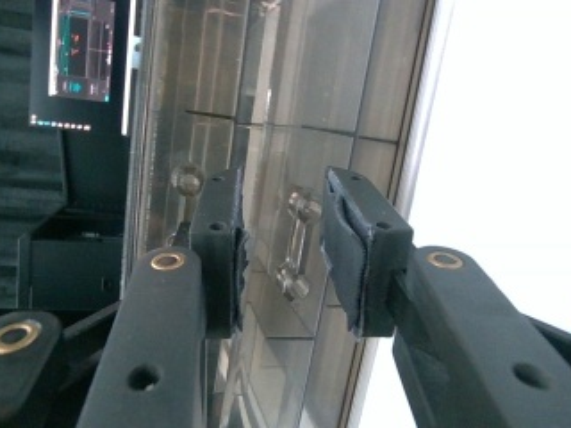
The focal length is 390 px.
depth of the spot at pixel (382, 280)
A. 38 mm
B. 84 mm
B. 84 mm
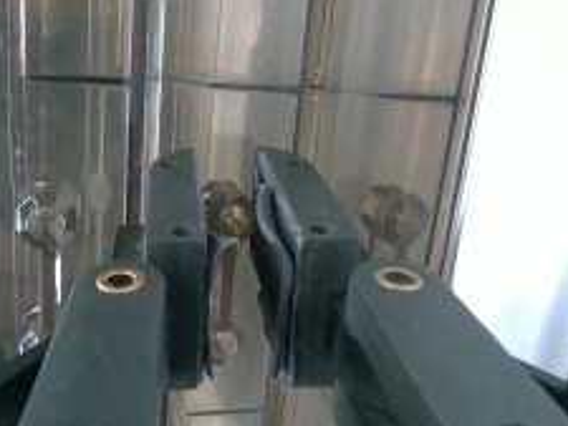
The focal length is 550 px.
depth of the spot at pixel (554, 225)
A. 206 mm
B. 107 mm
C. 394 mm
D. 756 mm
B. 107 mm
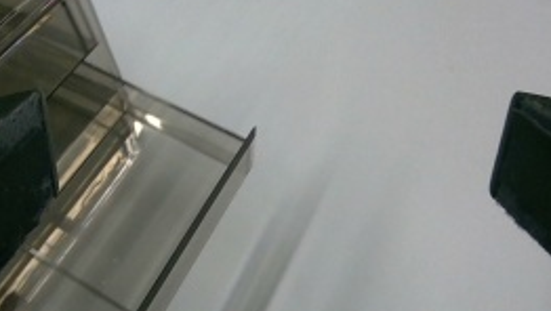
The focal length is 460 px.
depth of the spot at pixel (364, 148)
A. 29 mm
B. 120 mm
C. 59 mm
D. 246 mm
D. 246 mm
